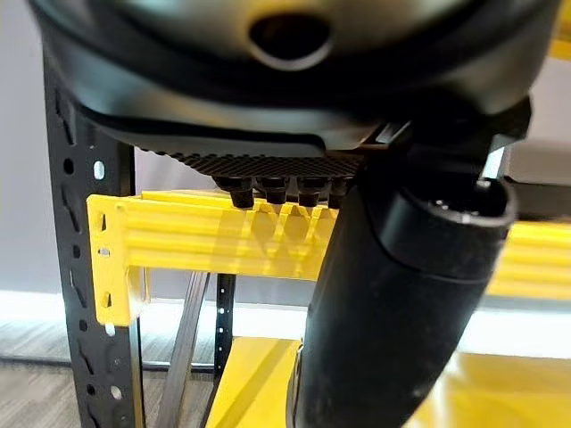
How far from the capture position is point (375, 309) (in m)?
0.072

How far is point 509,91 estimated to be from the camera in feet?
0.182

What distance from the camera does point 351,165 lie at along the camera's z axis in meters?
0.076

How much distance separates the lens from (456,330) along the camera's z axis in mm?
68

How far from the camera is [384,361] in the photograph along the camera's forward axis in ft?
0.248

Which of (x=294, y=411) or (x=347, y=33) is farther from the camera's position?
(x=294, y=411)

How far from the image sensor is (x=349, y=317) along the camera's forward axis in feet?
0.253

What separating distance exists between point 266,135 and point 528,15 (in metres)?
0.052

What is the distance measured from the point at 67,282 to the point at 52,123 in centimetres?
13.0

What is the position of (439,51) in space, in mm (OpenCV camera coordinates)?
(25, -31, 47)

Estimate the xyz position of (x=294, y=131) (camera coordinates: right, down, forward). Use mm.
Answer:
(0, -22, 62)

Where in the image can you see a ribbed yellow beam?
(205, 235)

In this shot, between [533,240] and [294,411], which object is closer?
[294,411]

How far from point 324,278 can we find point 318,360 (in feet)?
0.091

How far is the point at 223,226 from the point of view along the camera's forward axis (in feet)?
0.673

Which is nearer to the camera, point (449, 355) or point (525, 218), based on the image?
point (449, 355)

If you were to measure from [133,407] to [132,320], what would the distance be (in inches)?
3.35

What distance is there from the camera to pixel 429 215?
58 mm
